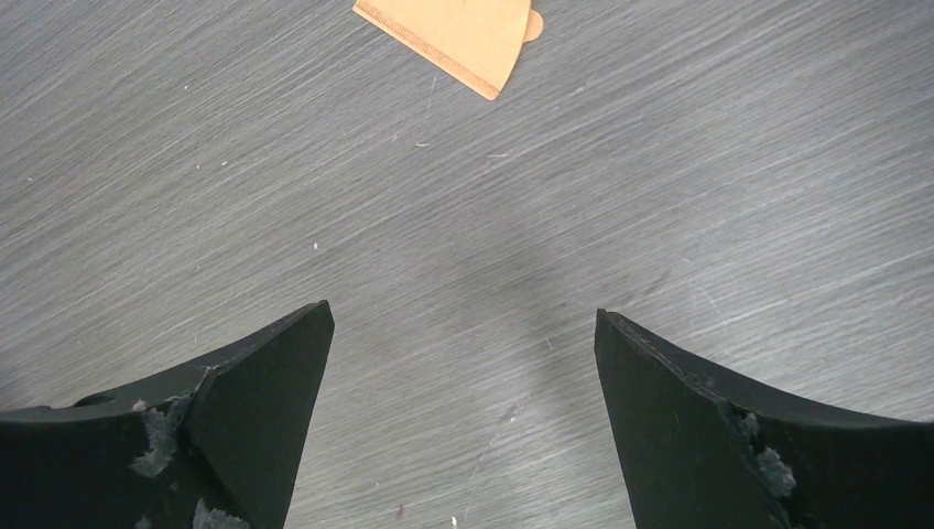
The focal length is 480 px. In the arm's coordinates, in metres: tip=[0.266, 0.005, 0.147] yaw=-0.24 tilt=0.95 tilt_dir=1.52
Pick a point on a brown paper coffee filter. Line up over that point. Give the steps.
Brown paper coffee filter: at (468, 33)
Going straight down, the gripper lands at: (523, 304)
Gap right in the image ≈ -0.033 m
Gap up in the image ≈ 0.165 m
Image right, in the arm's axes = (cos(yaw), sin(yaw)) = (cos(-0.24), sin(-0.24)) = (0.971, -0.238)
Image up, in the arm's axes = (-sin(yaw), cos(yaw)) = (0.238, 0.971)
Move = gap right * image right + gap up * image up = -0.033 * (0.971, -0.238) + 0.165 * (0.238, 0.971) = (0.007, 0.168) m
New position = tip + move = (0.266, 0.005) + (0.007, 0.168) = (0.273, 0.173) m
Distance to move = sqrt(0.007^2 + 0.168^2) = 0.168 m
Already lined up (within 0.02 m)? 0.168 >= 0.02, so no
